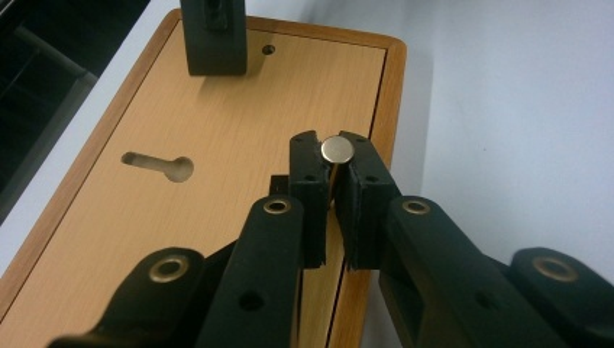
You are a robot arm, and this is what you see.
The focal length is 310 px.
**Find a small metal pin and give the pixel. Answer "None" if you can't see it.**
[336, 151]

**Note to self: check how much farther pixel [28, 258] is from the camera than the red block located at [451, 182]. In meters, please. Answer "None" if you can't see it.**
None

